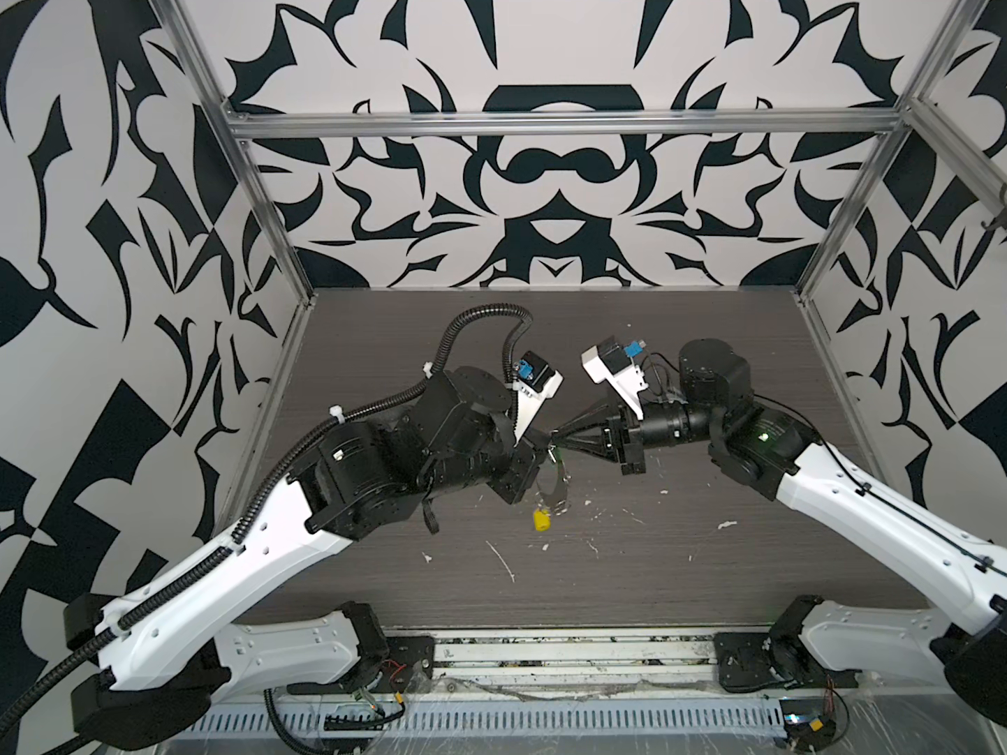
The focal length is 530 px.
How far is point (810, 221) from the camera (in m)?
1.140
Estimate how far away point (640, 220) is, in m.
1.140
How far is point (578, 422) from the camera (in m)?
0.613
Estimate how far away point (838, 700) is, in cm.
71.2
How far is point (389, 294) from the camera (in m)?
1.253
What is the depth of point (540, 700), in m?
0.725
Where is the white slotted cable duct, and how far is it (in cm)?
(747, 712), 71.8 cm
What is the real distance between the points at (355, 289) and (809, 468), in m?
1.054
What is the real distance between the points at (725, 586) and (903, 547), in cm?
42.1
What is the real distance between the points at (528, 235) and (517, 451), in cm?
71.7
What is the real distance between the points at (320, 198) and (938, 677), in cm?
118.1
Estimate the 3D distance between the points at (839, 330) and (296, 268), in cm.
121.3
